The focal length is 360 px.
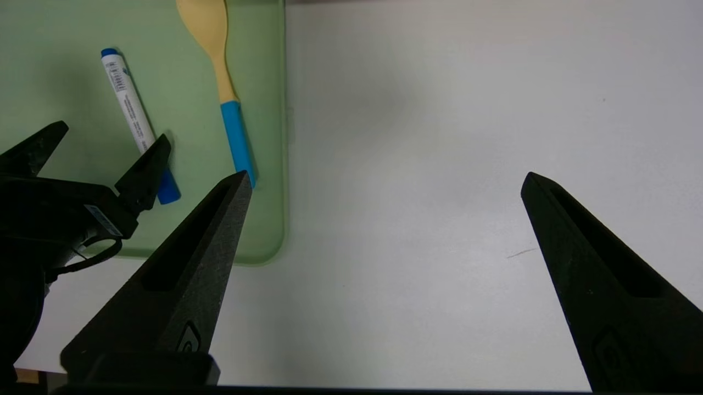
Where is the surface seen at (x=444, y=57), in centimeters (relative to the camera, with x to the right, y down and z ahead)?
(7.2, -11.4, 28.5)

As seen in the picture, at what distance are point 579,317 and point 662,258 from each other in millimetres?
275

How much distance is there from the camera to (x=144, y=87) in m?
0.324

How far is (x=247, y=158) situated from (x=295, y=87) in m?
0.073

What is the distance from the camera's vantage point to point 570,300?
0.281 ft

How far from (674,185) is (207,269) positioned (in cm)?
33.8

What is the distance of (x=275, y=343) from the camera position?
34.0cm

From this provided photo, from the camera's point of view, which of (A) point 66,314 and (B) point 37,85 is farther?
(A) point 66,314

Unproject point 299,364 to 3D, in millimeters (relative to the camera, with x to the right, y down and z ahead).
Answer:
(-53, 158, 339)

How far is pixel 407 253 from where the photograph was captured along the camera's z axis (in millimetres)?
309

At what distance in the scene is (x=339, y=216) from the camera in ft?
1.032

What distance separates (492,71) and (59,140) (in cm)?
37.8

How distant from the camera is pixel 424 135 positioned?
29.5cm

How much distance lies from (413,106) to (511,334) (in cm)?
21.1

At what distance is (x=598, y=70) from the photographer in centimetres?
26.9

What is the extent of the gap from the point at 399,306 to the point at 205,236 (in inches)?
10.00

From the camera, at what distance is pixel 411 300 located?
12.36 inches

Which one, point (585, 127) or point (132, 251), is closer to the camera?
point (585, 127)

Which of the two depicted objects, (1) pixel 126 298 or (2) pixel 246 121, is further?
(2) pixel 246 121

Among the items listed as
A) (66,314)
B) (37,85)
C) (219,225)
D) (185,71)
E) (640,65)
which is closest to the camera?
(219,225)

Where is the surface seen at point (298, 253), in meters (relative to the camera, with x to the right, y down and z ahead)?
(-0.051, 0.049, 0.324)

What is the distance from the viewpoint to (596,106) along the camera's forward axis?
27.3cm

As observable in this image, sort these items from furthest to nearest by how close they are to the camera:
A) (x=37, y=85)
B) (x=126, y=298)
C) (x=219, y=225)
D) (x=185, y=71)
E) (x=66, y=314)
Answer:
(x=66, y=314)
(x=37, y=85)
(x=185, y=71)
(x=219, y=225)
(x=126, y=298)
